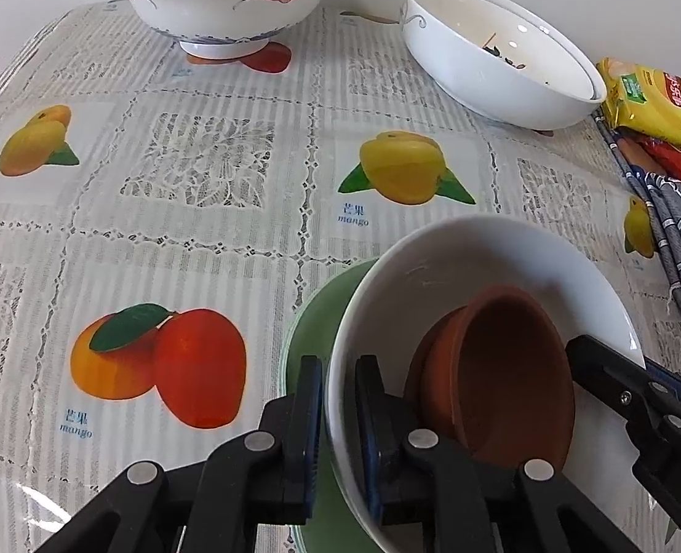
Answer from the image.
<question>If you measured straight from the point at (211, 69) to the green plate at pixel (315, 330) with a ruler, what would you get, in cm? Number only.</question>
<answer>22.0</answer>
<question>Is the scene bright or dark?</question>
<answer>Bright</answer>
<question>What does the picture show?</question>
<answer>A black gripper is at the rim of a white bowl holding a small brown bowl, on a table covered with a fruit-patterned cloth, with other white dishes and a yellow packet behind.</answer>
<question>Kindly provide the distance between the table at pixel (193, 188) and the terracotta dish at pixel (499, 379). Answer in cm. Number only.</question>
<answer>17.2</answer>
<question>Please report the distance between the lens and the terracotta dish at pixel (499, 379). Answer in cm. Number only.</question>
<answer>12.5</answer>
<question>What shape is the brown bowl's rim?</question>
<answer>Round</answer>
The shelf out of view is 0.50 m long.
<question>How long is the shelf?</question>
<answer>0.50 m</answer>
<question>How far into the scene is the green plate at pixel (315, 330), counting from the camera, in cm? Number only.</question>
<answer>12.5</answer>
